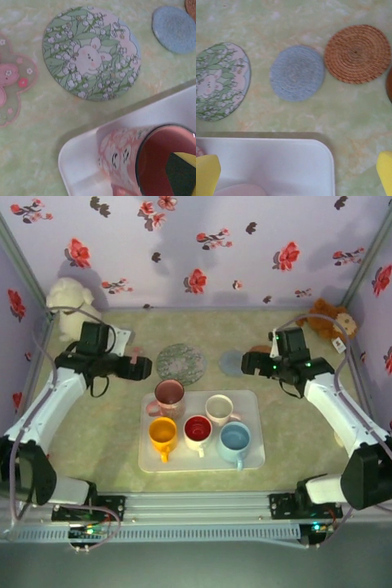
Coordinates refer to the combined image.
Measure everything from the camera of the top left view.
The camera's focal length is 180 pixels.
(1) In this picture, how far from the camera is the pink patterned cup at pixel (146, 160) in inches? A rough figure will do. Format: JSON
Solution: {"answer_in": 11}
(2) In this picture, how far from the camera is the blue-grey coaster at pixel (175, 29) in inches? A rough figure will do. Format: JSON
Solution: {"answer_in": 14}
(3) In this picture, how far from the camera is the green floral coaster at pixel (90, 53) in inches? A rough figure will do. Format: JSON
Solution: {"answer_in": 12}
(4) How far apart sideways are the gripper tips and the blue-grey coaster at pixel (175, 29), and in what direction in inches? A rough figure will do. Format: JSON Count right as positive.
Solution: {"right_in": 8}
(5) What's the end-effector-frame vertical offset between the gripper's line and the pink patterned cup at pixel (146, 160) in inches? A rough figure will do. Format: JSON Positive means up.
Solution: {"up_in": -6}
